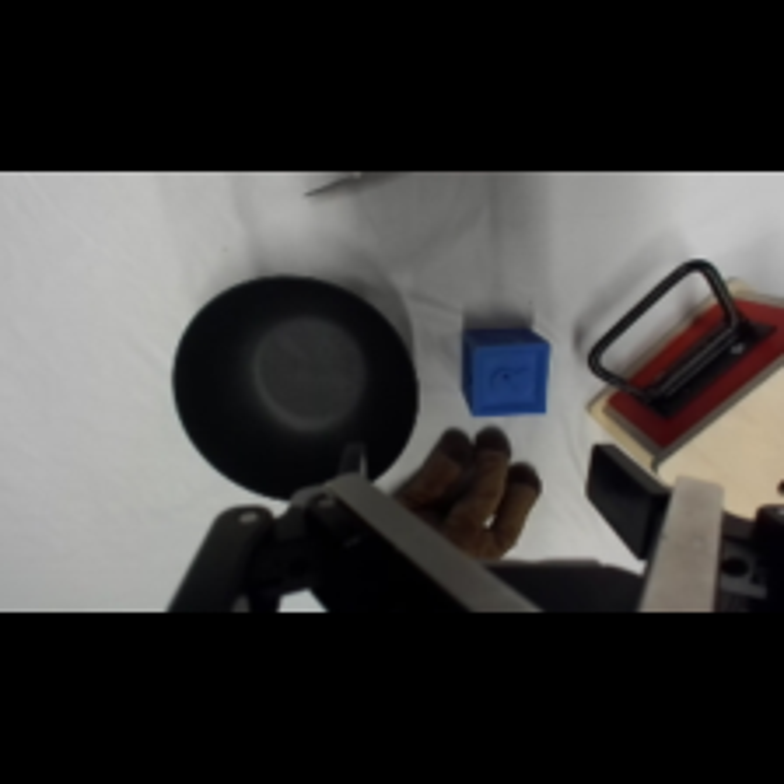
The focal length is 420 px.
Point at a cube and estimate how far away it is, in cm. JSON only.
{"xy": [505, 369], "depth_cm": 30.5}
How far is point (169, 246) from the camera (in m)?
0.327
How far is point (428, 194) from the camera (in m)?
0.313
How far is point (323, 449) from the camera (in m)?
0.365
